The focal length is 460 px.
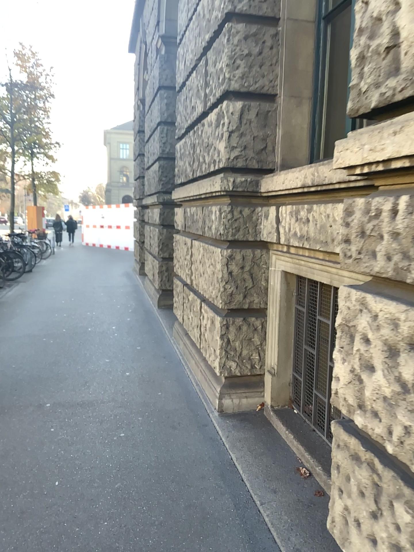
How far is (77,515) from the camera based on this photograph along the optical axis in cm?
232

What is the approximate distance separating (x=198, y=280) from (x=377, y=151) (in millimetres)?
2796

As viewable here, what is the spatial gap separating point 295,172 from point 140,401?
87.7 inches

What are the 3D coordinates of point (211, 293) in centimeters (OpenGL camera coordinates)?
(4, -19, -371)

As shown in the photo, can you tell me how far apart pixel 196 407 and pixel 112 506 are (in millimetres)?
1300

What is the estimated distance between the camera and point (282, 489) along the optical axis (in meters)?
2.48

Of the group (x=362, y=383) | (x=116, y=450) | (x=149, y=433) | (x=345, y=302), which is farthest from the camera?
(x=149, y=433)

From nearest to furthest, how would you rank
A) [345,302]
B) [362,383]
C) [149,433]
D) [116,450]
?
[362,383]
[345,302]
[116,450]
[149,433]

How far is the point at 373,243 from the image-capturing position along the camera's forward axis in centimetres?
145

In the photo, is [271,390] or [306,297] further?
[271,390]

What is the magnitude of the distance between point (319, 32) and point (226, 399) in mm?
2704

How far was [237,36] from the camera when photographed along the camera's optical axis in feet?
10.8

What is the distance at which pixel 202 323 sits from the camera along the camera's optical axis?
3.90 meters

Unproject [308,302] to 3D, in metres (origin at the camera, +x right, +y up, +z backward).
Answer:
(0.68, -0.21, -3.06)

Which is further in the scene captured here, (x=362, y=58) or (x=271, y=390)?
(x=271, y=390)

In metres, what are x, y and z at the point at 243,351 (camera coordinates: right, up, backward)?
(0.28, -0.61, -3.41)

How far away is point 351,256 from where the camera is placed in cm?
159

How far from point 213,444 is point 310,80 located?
8.42 ft

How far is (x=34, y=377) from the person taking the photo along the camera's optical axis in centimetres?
429

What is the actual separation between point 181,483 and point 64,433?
1027 millimetres

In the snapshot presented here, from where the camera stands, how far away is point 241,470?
2.69 m

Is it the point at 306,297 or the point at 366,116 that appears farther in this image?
the point at 306,297

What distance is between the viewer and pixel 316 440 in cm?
284
